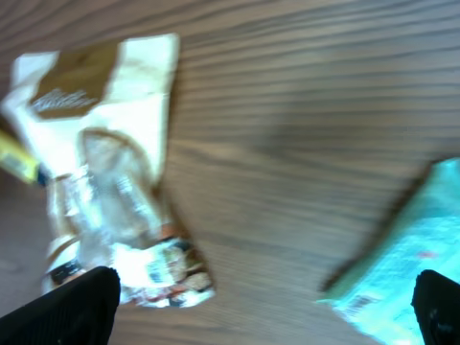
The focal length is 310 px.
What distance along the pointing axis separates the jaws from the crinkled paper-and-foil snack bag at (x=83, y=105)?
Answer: 5.2 in.
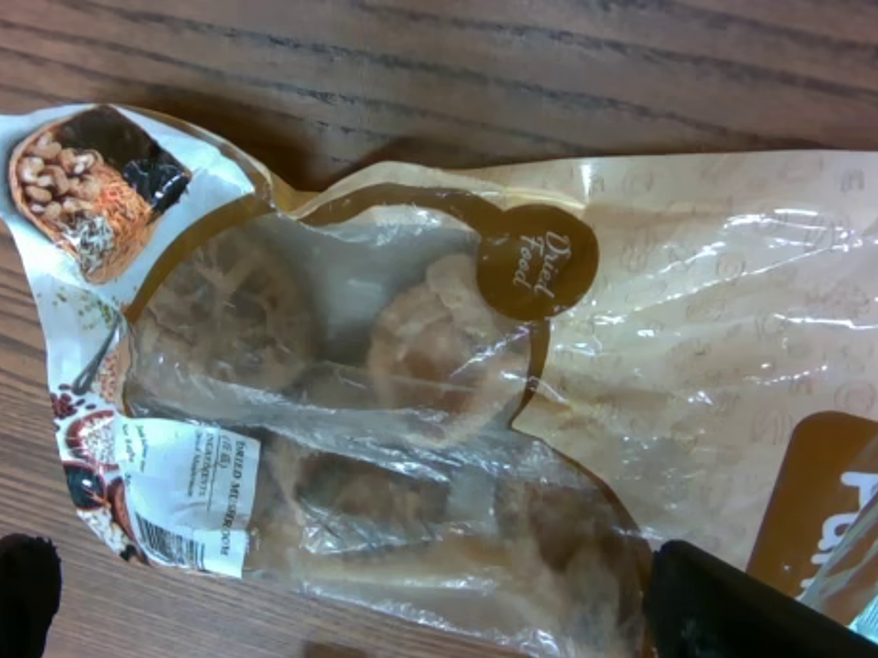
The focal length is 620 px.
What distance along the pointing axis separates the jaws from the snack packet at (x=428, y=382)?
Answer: 1.8 in.
